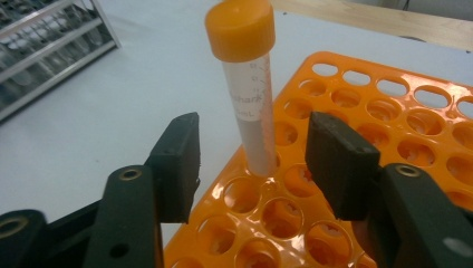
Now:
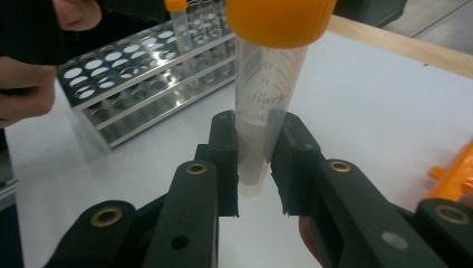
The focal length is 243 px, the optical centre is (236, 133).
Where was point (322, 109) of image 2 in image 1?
[179, 79]
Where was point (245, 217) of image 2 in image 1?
hidden
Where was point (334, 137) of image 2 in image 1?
[187, 106]
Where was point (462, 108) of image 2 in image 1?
[313, 50]
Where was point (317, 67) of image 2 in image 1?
[180, 34]
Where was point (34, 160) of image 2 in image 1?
out of view
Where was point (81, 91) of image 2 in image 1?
out of view
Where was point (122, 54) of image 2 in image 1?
out of view
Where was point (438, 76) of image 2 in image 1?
[296, 22]
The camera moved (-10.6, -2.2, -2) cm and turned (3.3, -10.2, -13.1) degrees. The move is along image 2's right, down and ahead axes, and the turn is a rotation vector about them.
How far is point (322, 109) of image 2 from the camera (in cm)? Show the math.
Same point in image 1: (179, 79)
Lens distortion: small
With the camera's turn undone = (179, 79) rotated by (-3.3, 10.2, 13.1) degrees = (235, 88)
Disparity in x = 235 - 322 = -87 px
Pixels from centre = 235 - 236 = -1 px
Depth = (focal length * move right - pixels from centre * move ahead) / disparity = (243 * (-10.6) - (-1) * (-2)) / (-87) = (-2575.8 - 2) / (-87) = -2577.8 / (-87) = 29.6 cm
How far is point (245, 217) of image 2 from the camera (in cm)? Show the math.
Same point in image 1: hidden, so can't triangulate
Depth ~ 21.4 cm
